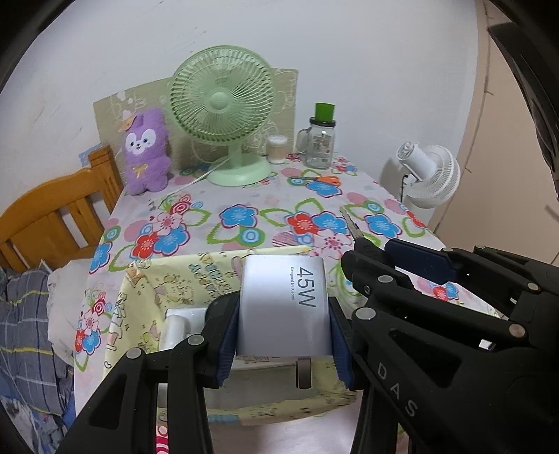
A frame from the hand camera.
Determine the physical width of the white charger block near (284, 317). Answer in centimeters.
4.3 centimeters
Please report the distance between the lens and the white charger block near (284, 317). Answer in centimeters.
9.8 centimeters
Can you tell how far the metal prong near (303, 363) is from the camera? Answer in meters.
0.091 meters
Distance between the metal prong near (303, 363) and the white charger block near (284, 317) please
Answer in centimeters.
2.5 centimeters
